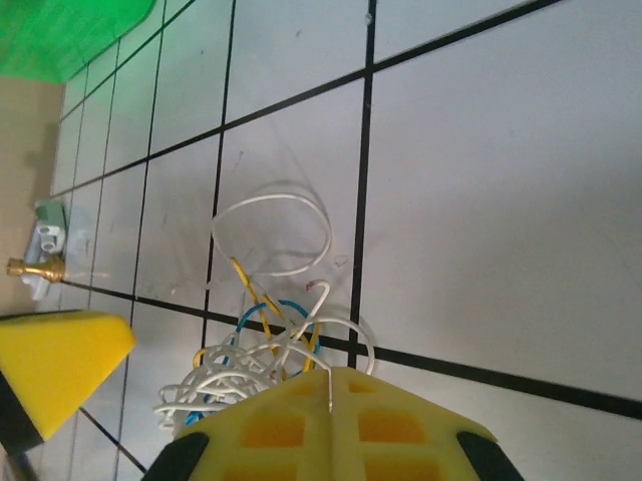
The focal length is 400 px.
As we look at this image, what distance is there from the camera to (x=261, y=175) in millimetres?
185

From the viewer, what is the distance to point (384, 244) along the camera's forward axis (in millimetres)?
132

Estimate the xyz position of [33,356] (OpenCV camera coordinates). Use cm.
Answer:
(-12.3, 4.8, 16.8)

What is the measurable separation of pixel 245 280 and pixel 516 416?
121 mm

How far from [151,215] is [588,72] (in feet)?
0.826

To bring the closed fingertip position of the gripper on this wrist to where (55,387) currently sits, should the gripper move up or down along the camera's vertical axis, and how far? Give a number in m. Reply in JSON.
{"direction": "down", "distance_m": 0.028}

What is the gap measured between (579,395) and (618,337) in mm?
16

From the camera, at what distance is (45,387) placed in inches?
6.68

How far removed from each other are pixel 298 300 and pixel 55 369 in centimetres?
11.1

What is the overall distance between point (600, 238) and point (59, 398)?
0.208 metres

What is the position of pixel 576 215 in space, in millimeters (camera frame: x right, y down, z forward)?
(61, -7, 94)

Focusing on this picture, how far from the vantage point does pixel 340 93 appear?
6.06 inches

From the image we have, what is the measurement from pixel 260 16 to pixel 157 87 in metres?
0.123

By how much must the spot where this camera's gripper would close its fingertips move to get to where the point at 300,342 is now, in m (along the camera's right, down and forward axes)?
(-0.009, 0.001, 0.052)

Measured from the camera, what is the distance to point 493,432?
0.334ft

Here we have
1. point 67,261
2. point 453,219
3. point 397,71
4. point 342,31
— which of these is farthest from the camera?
point 67,261

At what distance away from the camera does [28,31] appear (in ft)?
1.036

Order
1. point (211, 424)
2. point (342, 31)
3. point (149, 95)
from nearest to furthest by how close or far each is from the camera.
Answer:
point (211, 424)
point (342, 31)
point (149, 95)

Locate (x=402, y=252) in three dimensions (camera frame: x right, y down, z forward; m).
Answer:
(0.026, 0.002, 0.127)

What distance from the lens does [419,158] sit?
0.414ft

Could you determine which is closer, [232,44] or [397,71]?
[397,71]

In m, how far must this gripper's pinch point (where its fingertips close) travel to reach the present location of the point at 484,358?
0.044

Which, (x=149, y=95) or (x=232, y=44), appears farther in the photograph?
(x=149, y=95)

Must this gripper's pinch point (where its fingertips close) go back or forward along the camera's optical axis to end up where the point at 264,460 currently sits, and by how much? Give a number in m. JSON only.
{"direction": "back", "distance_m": 0.035}

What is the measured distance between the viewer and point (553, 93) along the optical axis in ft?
0.329

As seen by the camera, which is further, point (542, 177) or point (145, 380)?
point (145, 380)

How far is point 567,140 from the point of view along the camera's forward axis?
9.7 cm
